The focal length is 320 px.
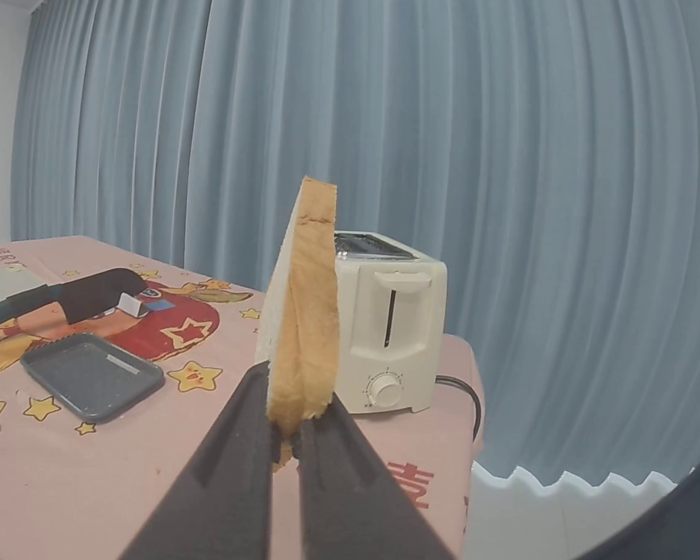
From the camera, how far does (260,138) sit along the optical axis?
1.116m

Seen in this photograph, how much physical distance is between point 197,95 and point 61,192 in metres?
1.553

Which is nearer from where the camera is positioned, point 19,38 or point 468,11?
point 468,11

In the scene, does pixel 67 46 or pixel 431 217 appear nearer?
pixel 431 217

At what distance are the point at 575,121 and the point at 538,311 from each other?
0.568 meters

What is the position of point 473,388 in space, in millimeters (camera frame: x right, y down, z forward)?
(149, 133, 380)

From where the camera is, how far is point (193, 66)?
1054 millimetres

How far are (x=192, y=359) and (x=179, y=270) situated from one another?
0.400m

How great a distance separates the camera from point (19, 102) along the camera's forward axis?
1.784m

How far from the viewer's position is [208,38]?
99.9 centimetres

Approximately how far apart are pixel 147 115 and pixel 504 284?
1.710 meters

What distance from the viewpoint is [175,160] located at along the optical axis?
47.32 inches

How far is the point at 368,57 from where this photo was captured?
921mm

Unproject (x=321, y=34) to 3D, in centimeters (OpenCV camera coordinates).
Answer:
(-7.1, -86.9, 91.2)

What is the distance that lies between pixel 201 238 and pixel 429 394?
1187 mm

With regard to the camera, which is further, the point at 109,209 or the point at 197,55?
the point at 109,209

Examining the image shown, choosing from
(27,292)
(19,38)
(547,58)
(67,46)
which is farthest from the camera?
(19,38)

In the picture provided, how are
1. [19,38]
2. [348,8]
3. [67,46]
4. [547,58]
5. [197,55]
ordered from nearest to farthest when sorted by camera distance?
[547,58] → [348,8] → [197,55] → [67,46] → [19,38]

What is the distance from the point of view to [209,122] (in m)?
1.111

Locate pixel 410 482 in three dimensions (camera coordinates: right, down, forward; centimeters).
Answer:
(5.4, 16.8, 25.1)

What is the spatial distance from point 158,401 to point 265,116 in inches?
44.35

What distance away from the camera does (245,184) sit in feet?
3.790

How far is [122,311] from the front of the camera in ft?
1.437
